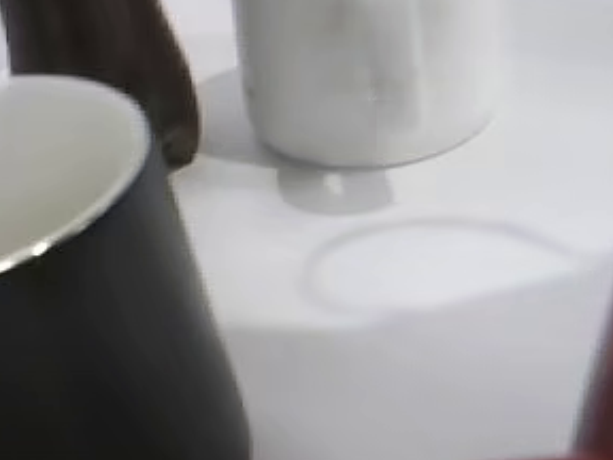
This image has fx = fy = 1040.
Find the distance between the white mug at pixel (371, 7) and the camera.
It's about 29.8 centimeters away.
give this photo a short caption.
a dark cup and a white container on a white surface.
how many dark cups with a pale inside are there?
there's one.
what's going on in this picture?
a blurry close-up shows a dark cup with a pale inside on the left, a white cylindrical container behind it, a dark brown object at the top left and a bit of red at the right edge, all around a white surface.
